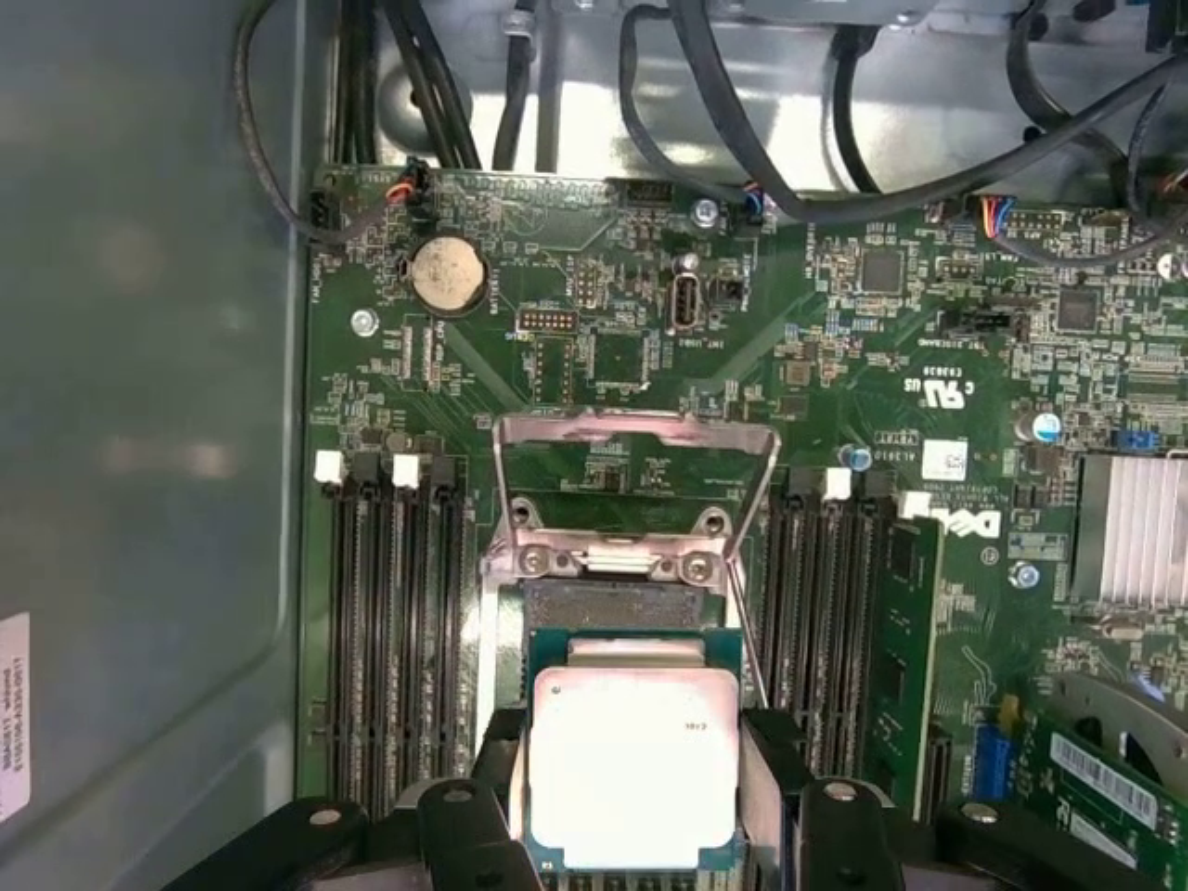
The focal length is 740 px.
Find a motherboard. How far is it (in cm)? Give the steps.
Position in the image: (938, 381)
Edge pixels: (306, 491), (1110, 496)
Apparent size = sqrt((1110 - 306)^2 + (496 - 491)^2) = 804 px
Actual size ≈ 23.0 cm
Distance = focal length * actual size / apparent size = 740 * 23.0 / 804 = 21.2 cm
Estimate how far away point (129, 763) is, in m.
0.139
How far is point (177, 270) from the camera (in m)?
0.147
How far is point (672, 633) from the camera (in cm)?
16.1
